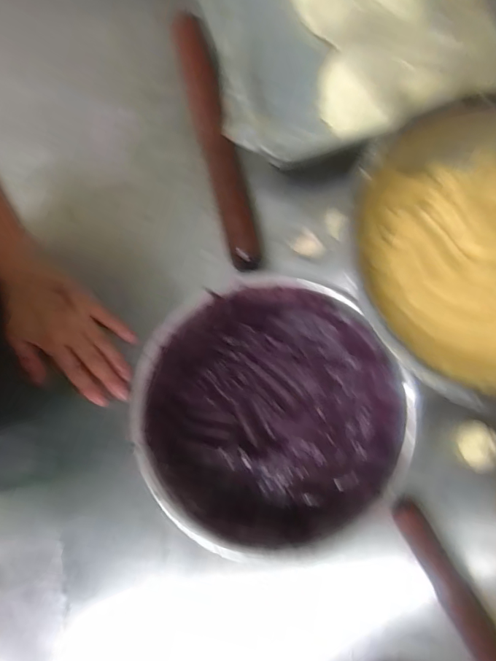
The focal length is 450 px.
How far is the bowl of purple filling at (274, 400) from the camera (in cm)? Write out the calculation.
Endpoints: (129, 418), (418, 418)
Actual size ≈ 27.8 cm
Size in the image = 418 − 129 = 289 px
Distance from the camera = focal length × actual size / size in the image = 450 × 27.8 / 289 = 43.3 cm
